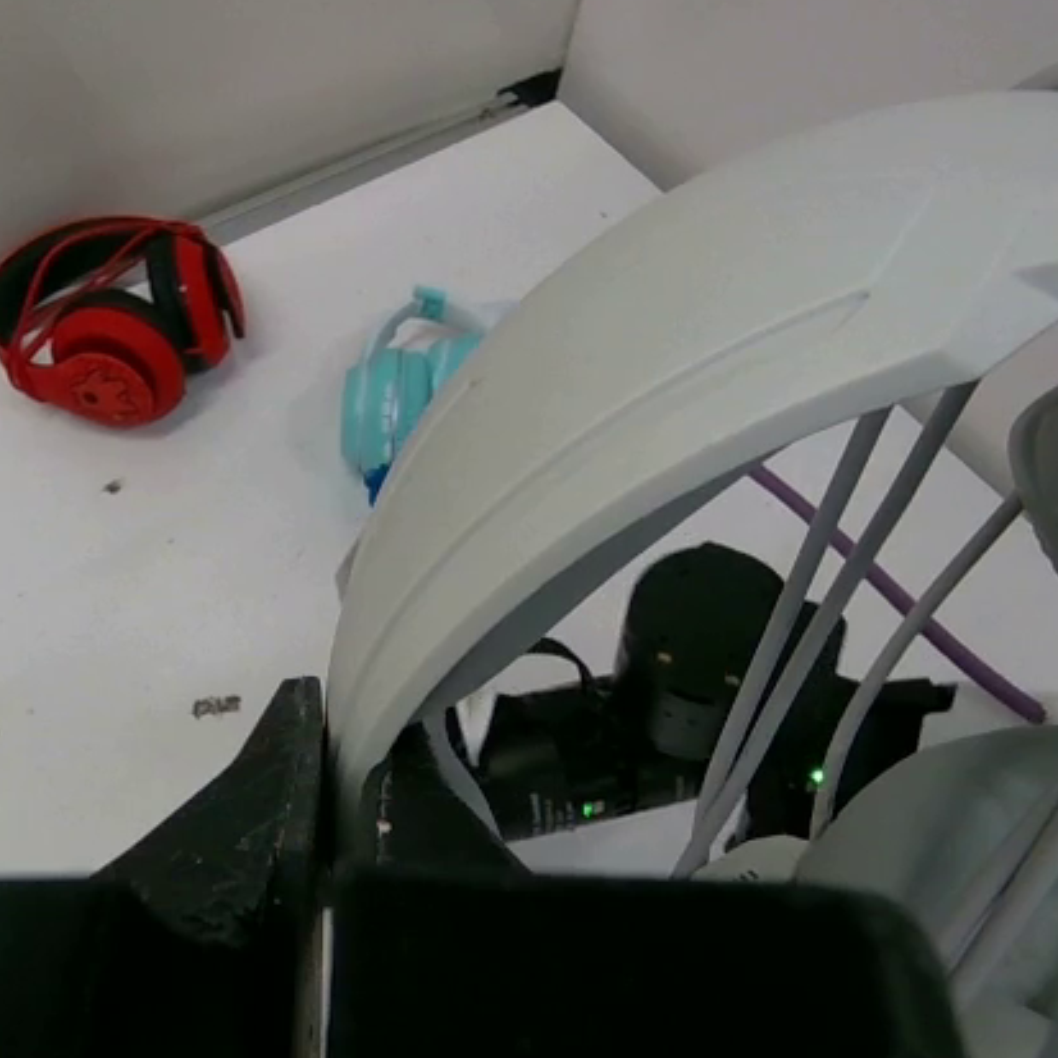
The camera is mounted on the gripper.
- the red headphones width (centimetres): 16
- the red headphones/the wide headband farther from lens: red headphones
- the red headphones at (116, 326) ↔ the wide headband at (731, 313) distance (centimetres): 58
